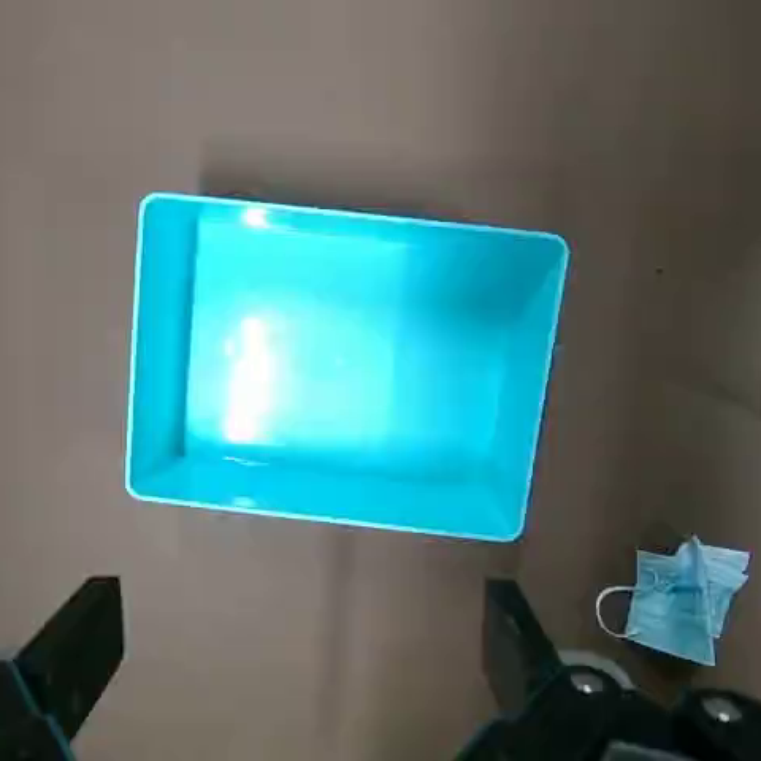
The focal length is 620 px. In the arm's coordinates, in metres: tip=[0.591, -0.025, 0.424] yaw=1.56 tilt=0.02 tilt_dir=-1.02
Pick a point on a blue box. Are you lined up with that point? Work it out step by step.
Blue box: pixel (341, 365)
Going straight down, the gripper lands at: (345, 381)
Gap right in the image ≈ -0.003 m
Gap up in the image ≈ 0.015 m
Image right, in the arm's axes = (cos(yaw), sin(yaw)) = (cos(1.56), sin(1.56)) = (0.011, 1.000)
Image up, in the arm's axes = (-sin(yaw), cos(yaw)) = (-1.000, 0.011)
Move = gap right × image right + gap up × image up = -0.003 × (0.011, 1.000) + 0.015 × (-1.000, 0.011) = (-0.015, -0.003) m
Goal = tip + move = (0.591, -0.025) + (-0.015, -0.003) = (0.576, -0.028) m
Distance to move = √((-0.015)² + (-0.003)²) = 0.015 m
Lined up (within 0.02 m)? 0.015 < 0.02, so yes
